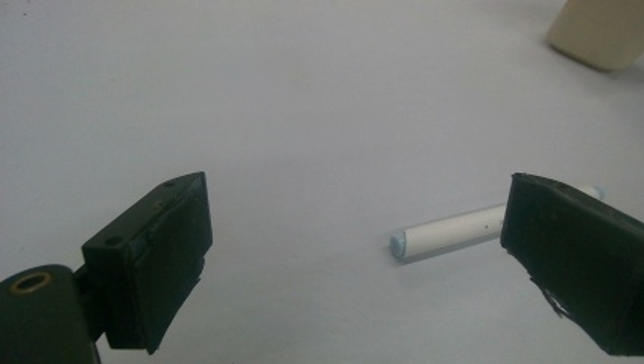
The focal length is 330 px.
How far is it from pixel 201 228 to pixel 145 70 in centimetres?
18.5

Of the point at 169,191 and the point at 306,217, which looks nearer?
the point at 169,191

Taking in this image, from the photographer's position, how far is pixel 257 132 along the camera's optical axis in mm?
204

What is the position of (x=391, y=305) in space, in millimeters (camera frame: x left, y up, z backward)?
(-31, -56, -148)

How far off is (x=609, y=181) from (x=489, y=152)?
0.088 meters

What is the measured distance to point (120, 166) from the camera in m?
0.174

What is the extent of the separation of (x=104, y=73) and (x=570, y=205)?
258 mm

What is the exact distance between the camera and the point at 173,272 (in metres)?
0.075

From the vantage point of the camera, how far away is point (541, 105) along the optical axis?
0.279m

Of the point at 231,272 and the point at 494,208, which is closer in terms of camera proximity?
the point at 231,272

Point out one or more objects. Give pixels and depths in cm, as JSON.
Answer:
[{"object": "white stick", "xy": [454, 228], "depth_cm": 16.8}]

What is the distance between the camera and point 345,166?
0.199 metres

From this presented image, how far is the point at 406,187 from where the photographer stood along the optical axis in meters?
0.195

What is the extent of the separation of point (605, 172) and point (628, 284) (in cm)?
22.8

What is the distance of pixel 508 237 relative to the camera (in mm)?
92

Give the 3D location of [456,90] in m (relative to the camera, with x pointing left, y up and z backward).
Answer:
(-0.111, 0.076, -0.271)

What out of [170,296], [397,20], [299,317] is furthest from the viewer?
[397,20]

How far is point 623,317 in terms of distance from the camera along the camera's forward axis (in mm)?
62
